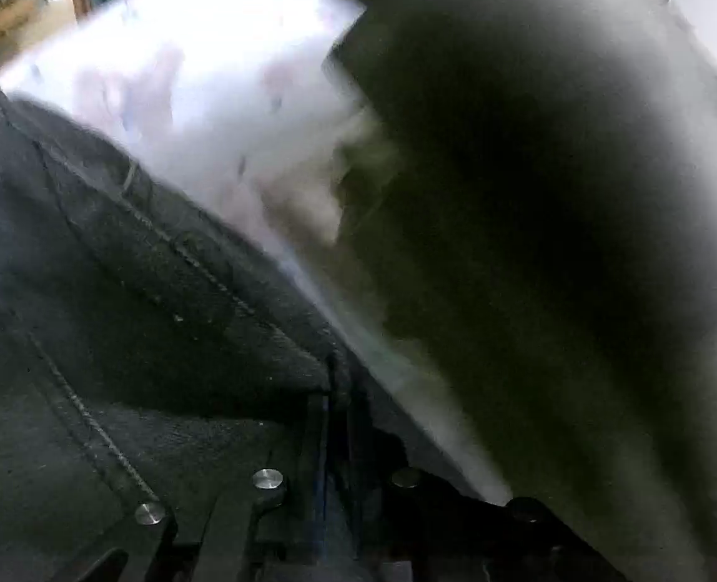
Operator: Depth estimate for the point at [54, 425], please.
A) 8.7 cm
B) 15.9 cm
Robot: A) 8.7 cm
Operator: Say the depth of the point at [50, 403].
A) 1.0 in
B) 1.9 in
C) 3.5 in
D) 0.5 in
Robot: C) 3.5 in
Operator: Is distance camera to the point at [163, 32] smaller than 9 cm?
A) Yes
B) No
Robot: B) No
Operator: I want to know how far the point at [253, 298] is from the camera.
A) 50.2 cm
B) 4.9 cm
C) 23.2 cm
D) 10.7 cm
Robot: D) 10.7 cm
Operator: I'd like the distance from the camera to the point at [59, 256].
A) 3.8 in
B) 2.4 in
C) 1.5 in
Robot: A) 3.8 in
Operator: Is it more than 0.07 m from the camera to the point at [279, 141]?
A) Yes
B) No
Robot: A) Yes
